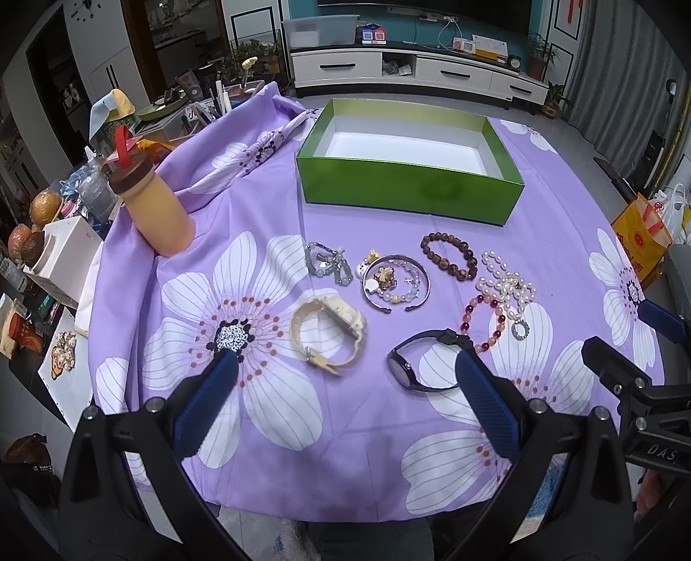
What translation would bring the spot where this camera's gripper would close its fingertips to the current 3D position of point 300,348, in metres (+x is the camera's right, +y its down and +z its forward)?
(-0.041, 0.033, 0.103)

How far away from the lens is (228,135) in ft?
1.153

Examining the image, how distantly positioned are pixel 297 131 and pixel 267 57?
1.596 meters

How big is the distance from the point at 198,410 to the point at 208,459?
7.29 inches

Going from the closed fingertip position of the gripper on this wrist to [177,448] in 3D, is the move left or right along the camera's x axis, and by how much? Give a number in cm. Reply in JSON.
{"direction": "left", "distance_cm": 4.9}

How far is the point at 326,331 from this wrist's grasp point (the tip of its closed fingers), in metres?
0.120

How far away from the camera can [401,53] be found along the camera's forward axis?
129.7cm

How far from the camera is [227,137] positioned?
1.154 feet

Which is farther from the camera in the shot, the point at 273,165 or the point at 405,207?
the point at 273,165

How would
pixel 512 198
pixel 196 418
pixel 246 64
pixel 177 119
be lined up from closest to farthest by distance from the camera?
pixel 196 418
pixel 512 198
pixel 246 64
pixel 177 119

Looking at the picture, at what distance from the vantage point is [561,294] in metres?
0.252

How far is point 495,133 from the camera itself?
0.320m

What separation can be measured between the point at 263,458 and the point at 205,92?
61.3 centimetres

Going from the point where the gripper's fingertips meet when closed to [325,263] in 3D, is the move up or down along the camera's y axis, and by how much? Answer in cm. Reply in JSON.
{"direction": "up", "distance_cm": 4.6}

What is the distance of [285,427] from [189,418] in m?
0.159

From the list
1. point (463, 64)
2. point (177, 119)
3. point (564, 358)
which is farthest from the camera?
point (463, 64)

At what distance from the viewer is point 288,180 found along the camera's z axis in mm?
359

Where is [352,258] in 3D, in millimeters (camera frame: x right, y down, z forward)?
(7, -17, 291)

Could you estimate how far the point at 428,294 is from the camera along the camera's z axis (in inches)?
10.18

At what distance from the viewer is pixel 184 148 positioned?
29.2cm

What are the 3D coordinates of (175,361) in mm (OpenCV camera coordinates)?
(-177, 92, 224)

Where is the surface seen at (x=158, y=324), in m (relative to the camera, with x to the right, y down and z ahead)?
(-0.219, 0.060, 0.250)

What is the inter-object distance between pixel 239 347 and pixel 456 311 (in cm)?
21.9

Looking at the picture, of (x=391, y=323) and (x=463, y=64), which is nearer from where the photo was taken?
(x=391, y=323)

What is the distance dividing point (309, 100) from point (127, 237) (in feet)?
5.657

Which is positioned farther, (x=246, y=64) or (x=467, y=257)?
(x=246, y=64)

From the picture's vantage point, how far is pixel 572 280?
0.261 metres
